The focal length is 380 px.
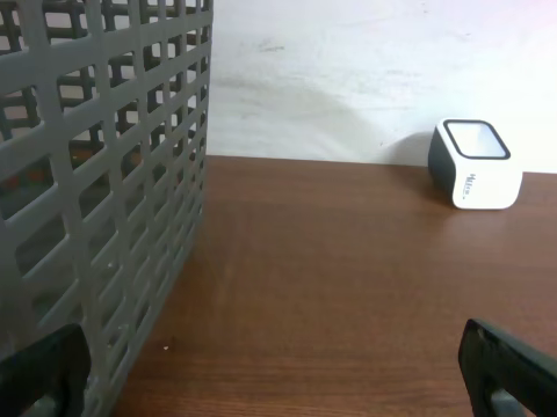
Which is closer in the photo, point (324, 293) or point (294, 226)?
point (324, 293)

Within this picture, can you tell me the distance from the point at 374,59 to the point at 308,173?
0.636ft

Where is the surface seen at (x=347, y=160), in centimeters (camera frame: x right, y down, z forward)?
(11.6, -8.1, 63.6)

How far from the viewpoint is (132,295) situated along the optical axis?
0.235 m

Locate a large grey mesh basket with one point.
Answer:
(57,174)

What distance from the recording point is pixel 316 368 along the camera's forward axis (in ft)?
0.944

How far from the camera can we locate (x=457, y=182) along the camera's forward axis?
1.617ft

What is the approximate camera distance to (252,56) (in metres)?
0.562

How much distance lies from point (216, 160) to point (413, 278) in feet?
1.211

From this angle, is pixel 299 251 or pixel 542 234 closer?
pixel 299 251

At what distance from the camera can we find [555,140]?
0.601m

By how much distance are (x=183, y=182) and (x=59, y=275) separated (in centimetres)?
16.3

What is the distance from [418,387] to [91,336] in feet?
0.746

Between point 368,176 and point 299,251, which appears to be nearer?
point 299,251

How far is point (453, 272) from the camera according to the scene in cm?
39.3

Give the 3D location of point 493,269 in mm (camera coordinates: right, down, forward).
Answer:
(231, 65, 402)

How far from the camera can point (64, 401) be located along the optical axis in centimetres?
8.5

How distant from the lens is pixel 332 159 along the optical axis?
63.6 centimetres
